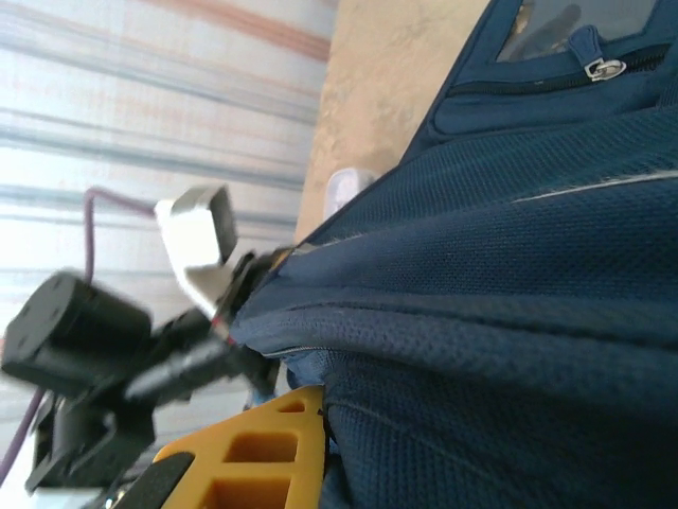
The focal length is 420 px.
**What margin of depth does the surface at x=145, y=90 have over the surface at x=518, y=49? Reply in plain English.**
I'd say 26 cm.

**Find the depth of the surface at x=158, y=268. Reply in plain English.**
Maybe 67 cm.

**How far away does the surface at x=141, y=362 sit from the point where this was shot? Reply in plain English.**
I'd say 27 cm.

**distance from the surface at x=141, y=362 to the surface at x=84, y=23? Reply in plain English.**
Looks like 47 cm.

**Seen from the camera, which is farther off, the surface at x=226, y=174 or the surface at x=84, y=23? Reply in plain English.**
It's the surface at x=226, y=174.

